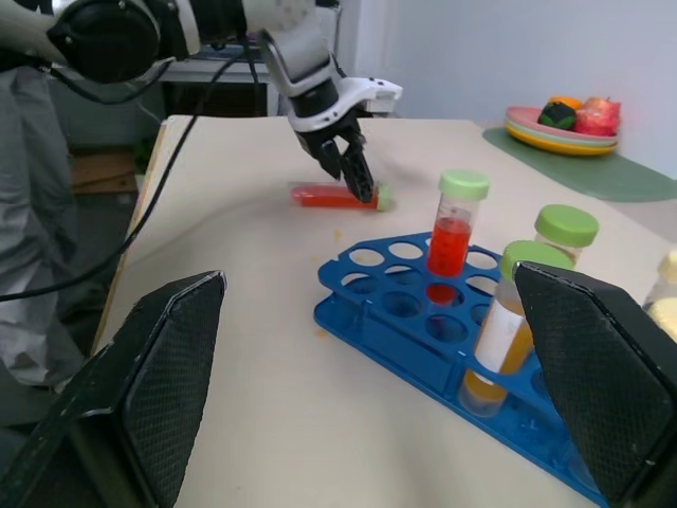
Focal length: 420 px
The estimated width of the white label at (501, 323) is 16 mm.
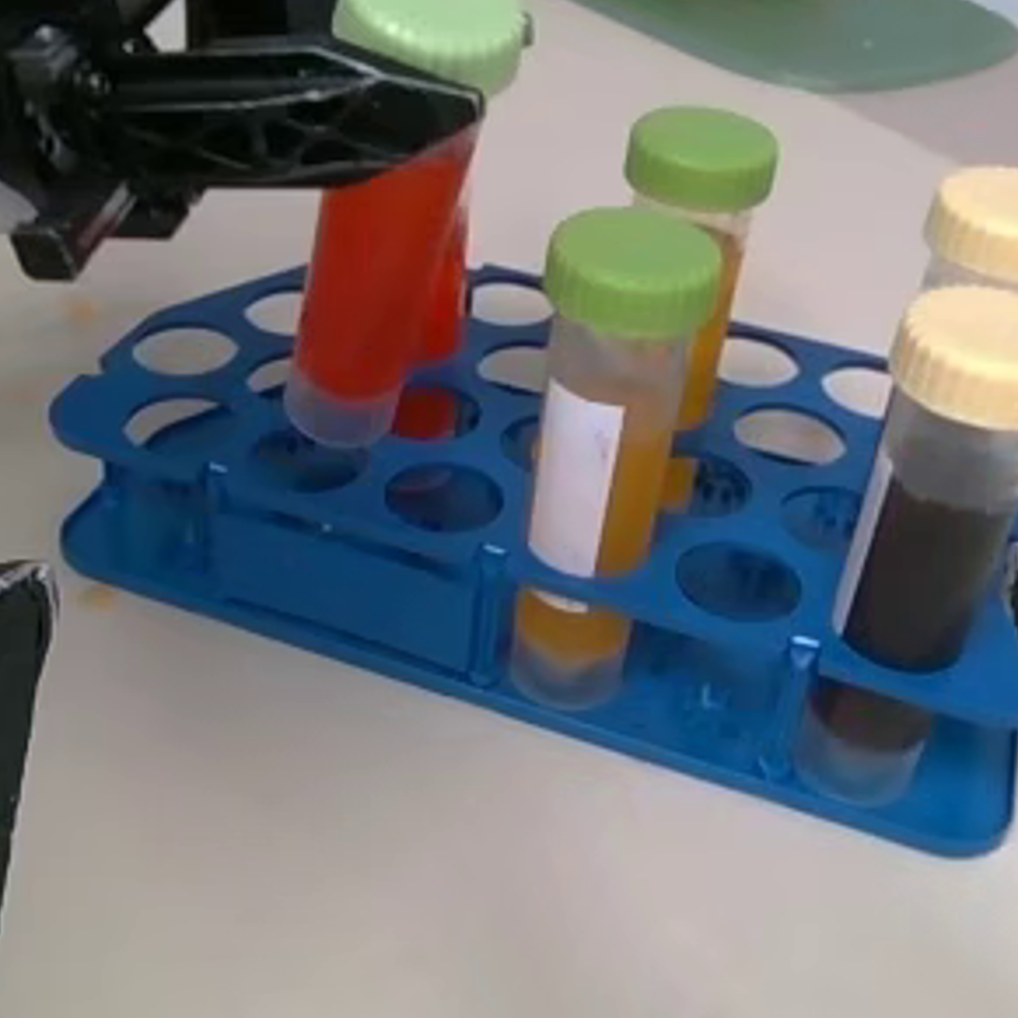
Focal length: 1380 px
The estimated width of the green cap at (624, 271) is 31 mm.
